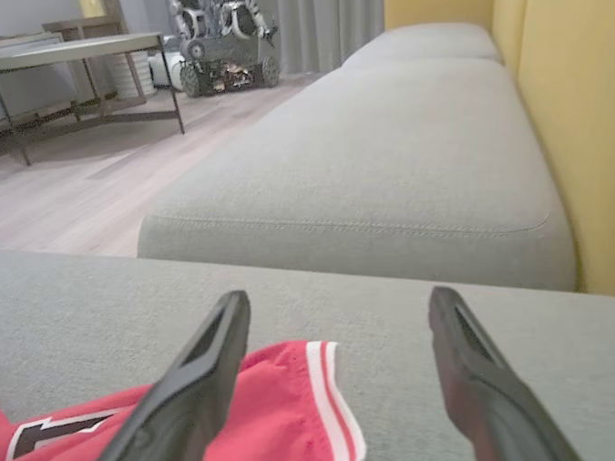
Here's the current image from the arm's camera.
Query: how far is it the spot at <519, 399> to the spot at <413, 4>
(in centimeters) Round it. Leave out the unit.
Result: 287
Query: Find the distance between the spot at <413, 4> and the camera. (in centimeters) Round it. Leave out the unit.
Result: 257
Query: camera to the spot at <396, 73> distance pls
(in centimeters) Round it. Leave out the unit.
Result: 116
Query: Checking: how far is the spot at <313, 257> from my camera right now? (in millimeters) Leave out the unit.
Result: 530
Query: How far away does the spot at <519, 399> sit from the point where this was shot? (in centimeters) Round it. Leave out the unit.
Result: 7
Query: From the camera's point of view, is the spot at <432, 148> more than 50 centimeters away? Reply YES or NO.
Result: YES.
